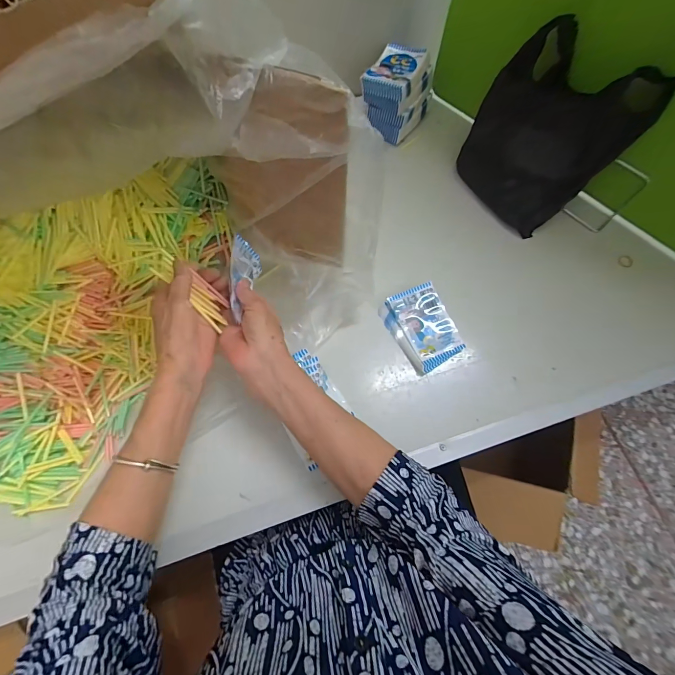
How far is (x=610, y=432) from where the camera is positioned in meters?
1.089

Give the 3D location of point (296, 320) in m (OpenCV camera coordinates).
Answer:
(-0.053, -0.022, 0.453)

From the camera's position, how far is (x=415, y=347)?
46.1cm

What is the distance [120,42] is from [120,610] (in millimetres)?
388

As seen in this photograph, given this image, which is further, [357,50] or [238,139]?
[357,50]

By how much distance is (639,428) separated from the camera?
3.640 ft

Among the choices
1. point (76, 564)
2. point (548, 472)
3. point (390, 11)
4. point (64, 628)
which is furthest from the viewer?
point (548, 472)

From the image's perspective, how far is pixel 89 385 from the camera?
42.4cm

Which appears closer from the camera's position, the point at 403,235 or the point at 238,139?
the point at 238,139

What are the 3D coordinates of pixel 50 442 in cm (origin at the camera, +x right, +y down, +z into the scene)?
(-33.0, 12.1, 40.3)

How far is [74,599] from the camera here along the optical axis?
0.271 m

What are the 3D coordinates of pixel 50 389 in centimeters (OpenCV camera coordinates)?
(-33.3, 6.0, 40.7)

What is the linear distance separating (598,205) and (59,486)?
0.858 m

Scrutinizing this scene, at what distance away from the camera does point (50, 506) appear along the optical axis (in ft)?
1.281

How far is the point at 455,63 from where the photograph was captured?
566 mm

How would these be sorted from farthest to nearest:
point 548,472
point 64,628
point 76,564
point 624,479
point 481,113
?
point 624,479
point 548,472
point 481,113
point 76,564
point 64,628

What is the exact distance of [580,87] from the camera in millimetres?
441

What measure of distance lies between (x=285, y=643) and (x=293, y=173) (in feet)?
1.300

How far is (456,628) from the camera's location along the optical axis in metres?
0.224

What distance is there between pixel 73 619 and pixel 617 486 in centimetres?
130.2

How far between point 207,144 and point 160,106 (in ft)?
0.188

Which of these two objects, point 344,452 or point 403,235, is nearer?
point 344,452

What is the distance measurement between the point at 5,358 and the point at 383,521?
453 millimetres
